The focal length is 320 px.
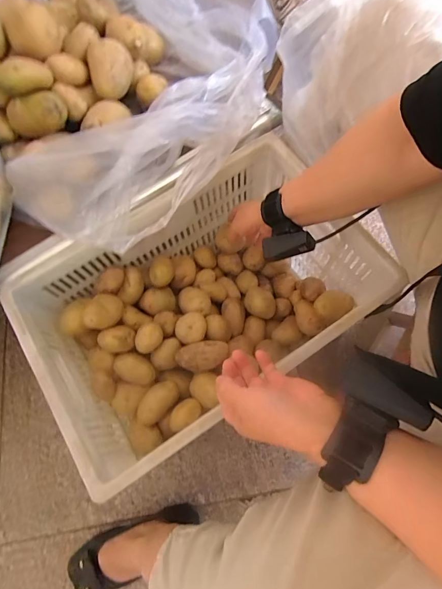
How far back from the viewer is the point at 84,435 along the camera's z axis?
404 millimetres

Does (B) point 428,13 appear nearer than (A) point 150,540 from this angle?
Yes

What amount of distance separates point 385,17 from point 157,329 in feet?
1.50

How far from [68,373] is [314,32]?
58.5 cm

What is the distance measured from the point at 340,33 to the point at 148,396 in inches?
20.40

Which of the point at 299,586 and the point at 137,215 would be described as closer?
the point at 299,586

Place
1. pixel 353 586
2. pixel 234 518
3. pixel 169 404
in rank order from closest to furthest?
pixel 353 586 → pixel 169 404 → pixel 234 518

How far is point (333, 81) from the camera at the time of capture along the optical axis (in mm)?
375

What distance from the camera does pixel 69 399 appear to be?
0.43m

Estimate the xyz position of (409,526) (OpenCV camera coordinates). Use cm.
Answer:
(13.1, 16.1, 21.8)

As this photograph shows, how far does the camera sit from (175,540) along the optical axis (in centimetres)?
40.5

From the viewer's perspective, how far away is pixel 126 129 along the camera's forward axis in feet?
1.37

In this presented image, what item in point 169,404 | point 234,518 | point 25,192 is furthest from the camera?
point 234,518

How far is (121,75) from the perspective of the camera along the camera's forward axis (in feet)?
1.59

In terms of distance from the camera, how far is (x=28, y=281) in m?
0.46

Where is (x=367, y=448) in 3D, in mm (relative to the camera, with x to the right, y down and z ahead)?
(109, 114, 236)

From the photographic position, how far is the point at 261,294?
61.1 cm

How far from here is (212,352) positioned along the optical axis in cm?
50.3

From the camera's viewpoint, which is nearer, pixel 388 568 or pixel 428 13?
pixel 388 568

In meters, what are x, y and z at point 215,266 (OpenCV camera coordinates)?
(-0.011, -0.057, 0.659)

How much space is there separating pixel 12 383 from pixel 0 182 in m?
0.43

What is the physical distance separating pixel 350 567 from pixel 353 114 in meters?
0.42

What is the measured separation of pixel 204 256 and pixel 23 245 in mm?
302
